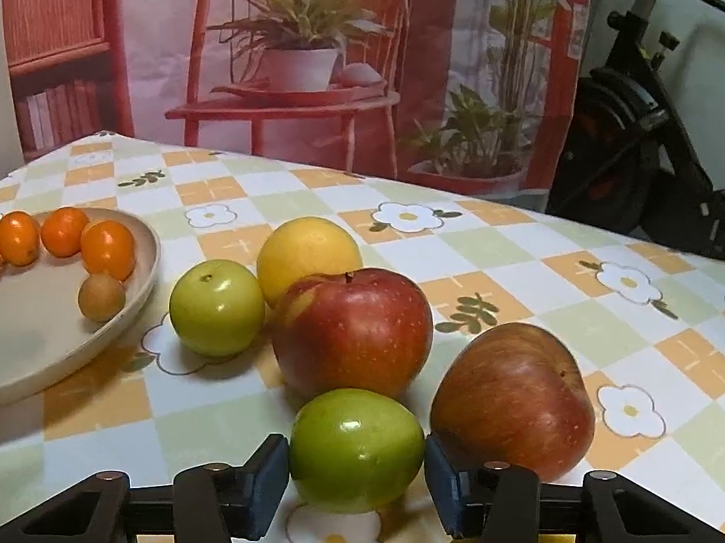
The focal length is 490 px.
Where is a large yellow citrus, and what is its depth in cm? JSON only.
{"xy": [304, 246], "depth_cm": 23.3}
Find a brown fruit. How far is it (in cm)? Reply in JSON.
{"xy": [511, 397], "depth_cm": 13.0}
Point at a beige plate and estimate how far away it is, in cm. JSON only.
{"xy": [42, 337], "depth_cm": 23.4}
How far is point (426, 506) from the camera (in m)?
0.179
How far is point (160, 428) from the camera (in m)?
0.202
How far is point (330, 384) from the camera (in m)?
0.188
